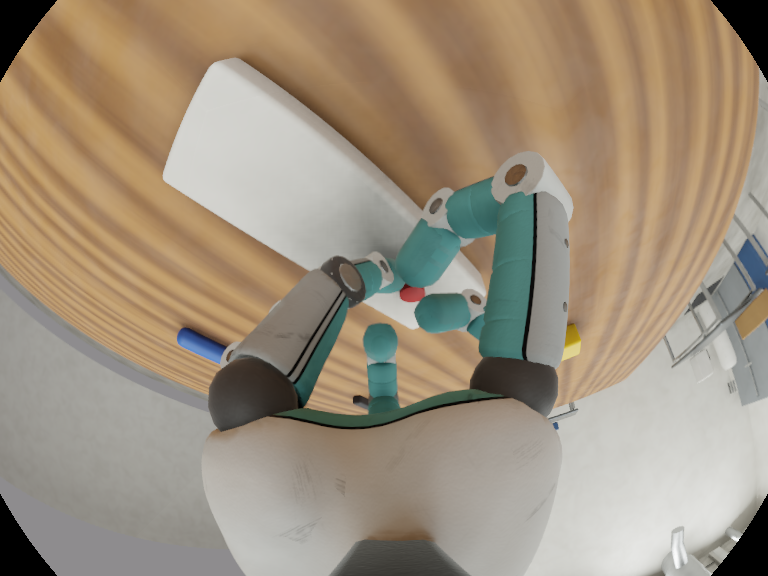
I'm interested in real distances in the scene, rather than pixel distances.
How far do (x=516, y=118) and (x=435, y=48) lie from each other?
50 millimetres

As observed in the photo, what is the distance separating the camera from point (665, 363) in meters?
2.684

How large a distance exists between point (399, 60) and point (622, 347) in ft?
1.986

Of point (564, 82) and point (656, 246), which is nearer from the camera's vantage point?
point (564, 82)

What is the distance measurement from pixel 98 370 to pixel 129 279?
9.108m

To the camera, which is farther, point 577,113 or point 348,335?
point 348,335

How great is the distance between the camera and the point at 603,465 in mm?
2680

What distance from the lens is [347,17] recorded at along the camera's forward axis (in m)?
0.062

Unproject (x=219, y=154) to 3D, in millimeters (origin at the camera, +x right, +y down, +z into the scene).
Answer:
(-70, -56, 86)

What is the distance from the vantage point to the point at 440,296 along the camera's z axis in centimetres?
11.7

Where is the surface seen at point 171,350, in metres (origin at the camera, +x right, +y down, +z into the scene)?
(-0.335, 0.099, 0.311)

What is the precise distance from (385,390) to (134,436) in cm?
923.1

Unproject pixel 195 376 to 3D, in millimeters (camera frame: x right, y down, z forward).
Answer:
(-377, 177, 410)

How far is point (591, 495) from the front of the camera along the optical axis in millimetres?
2502

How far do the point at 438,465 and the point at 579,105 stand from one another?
0.156 metres

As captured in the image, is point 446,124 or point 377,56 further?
point 446,124

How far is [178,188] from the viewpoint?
0.310 feet

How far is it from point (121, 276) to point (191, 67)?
0.227 m

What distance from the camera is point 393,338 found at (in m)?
0.127

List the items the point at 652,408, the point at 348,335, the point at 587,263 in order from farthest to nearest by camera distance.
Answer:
the point at 652,408 → the point at 348,335 → the point at 587,263

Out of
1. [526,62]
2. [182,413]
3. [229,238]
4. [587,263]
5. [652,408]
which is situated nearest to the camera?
[526,62]

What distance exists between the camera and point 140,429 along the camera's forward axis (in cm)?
444.9

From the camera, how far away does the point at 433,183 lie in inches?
5.02
